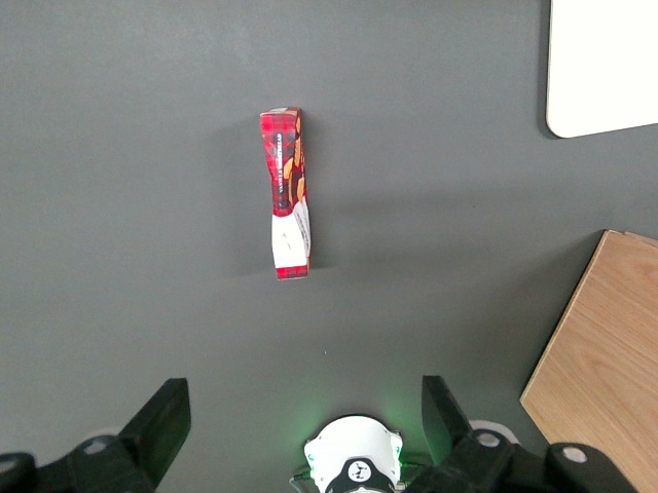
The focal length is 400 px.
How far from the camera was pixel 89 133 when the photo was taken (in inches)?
21.28

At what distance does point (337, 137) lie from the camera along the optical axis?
0.560 metres

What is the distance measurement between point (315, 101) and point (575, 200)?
1.395 feet

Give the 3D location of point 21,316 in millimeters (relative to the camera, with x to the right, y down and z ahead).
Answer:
(-498, 104, 635)

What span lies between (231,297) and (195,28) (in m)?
0.384

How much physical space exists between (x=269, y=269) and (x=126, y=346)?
28.2 centimetres

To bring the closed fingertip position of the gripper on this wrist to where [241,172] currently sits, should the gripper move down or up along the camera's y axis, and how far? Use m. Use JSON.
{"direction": "up", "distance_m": 0.167}

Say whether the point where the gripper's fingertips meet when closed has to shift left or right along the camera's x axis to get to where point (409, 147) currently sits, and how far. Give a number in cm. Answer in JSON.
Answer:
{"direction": "right", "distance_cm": 12.4}

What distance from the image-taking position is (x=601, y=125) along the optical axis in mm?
572

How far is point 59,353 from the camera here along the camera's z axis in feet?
2.176

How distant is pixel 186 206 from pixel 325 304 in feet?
0.865

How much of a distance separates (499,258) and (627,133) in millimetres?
254

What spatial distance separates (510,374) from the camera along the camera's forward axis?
0.732 metres

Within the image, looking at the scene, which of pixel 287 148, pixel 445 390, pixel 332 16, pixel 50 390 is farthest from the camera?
pixel 50 390

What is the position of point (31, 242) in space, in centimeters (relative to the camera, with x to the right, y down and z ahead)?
(-44.9, -1.3, 59.2)

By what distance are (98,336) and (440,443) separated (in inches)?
26.90

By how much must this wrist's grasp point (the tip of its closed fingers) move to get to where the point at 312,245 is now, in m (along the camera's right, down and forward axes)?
(-0.018, -0.062, 0.454)

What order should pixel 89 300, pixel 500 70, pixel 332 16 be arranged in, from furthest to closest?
pixel 89 300
pixel 500 70
pixel 332 16

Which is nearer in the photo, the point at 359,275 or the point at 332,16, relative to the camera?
the point at 332,16

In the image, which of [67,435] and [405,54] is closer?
[405,54]

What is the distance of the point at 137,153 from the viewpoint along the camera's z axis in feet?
1.816

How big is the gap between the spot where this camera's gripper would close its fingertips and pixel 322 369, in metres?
0.560

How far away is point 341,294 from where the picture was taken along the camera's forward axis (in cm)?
65.0

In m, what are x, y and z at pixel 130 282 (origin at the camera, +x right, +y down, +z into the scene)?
(-0.317, 0.049, 0.623)

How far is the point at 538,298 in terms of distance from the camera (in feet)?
2.215

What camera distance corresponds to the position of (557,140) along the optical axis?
0.579m

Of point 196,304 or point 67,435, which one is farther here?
point 67,435
